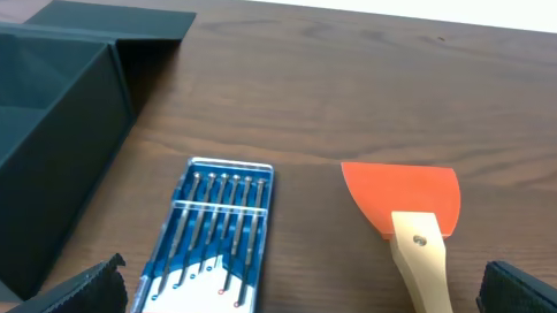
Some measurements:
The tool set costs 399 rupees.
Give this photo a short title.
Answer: Tools on a Wooden Table
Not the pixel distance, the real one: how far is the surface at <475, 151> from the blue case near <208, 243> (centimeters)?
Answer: 26.5 cm
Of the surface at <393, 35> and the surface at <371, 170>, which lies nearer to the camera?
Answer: The surface at <371, 170>
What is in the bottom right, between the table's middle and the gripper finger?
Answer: It is a tool with a flat orange-red blade and a pale tan handle, like a scraper.
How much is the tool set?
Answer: The tool set costs 399 rupees.
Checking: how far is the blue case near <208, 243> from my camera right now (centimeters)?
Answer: 26.6 cm
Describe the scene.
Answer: A brown wooden surface holds a dark green box on the left, a blue and white case of thin metal tools near the middle, and an orange-red tool with a tan handle on the right. Dark gripper fingers show at the bottom corners.
